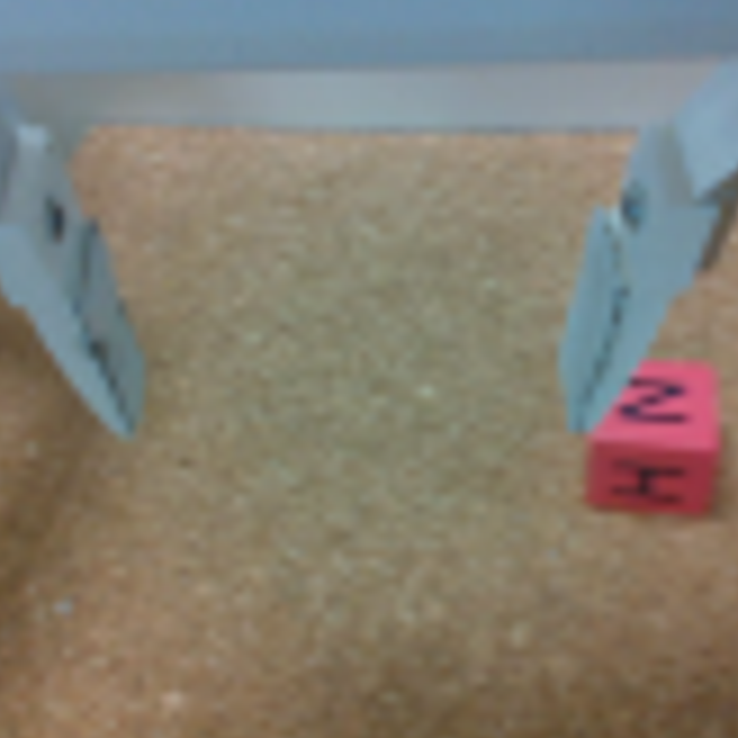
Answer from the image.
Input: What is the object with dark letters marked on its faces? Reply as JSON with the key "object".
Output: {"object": "block"}
Input: farther from camera: the surface at 247,337 than the pink block at 652,436? (Y/N)
Output: Y
Input: If you measured from the camera, how much farther would the surface at 256,220 be than the surface at 301,706?
Output: approx. 14.3 cm
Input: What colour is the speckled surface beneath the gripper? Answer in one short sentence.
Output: The surface is brown.
Input: The surface at 724,265 is how far from the camera?
Output: approx. 36.5 cm
Input: camera distance: the surface at 652,454 less than the surface at 274,373? (Y/N)
Output: Y
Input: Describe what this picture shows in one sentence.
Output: The two open jaws of a gripper hang over a speckled brown surface, with a small lettered pinkish-red block near the right jaw.
